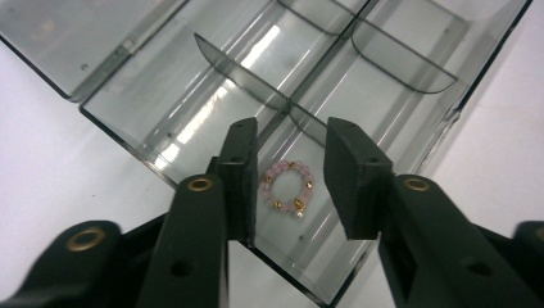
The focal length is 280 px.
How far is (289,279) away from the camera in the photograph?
0.096m

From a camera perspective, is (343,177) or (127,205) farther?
(127,205)

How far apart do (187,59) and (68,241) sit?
12.8 centimetres

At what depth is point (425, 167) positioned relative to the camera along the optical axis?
14.1cm

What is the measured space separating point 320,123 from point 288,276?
69 millimetres

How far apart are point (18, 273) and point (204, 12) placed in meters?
0.171

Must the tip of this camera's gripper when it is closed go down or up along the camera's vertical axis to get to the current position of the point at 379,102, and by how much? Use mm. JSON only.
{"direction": "up", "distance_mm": 36}

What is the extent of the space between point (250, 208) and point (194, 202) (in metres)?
0.020

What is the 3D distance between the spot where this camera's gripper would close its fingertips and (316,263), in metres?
0.056

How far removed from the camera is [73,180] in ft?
0.486

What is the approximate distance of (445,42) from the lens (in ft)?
0.547

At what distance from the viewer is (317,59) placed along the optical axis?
0.162 m

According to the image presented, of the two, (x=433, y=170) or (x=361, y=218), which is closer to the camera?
(x=361, y=218)

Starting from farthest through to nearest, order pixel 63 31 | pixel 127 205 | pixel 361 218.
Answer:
pixel 63 31, pixel 127 205, pixel 361 218

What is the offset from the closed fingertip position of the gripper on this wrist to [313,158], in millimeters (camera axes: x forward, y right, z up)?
(37, 12, 4)

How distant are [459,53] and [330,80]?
82 millimetres

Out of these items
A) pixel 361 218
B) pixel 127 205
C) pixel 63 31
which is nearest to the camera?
pixel 361 218

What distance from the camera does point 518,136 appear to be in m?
0.154

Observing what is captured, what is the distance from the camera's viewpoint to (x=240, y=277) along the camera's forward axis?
137 mm

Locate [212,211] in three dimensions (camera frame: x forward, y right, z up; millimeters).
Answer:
(66, -14, -14)

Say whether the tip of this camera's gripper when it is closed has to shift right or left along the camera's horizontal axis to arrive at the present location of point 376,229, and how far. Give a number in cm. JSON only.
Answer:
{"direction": "right", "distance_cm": 2.2}

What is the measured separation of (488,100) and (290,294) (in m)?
0.155

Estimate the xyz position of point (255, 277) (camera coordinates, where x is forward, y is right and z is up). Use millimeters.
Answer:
(137, -7, -62)

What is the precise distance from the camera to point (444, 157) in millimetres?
152

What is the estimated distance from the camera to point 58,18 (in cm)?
17.0

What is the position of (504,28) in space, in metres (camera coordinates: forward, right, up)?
(0.171, 0.145, 0.077)
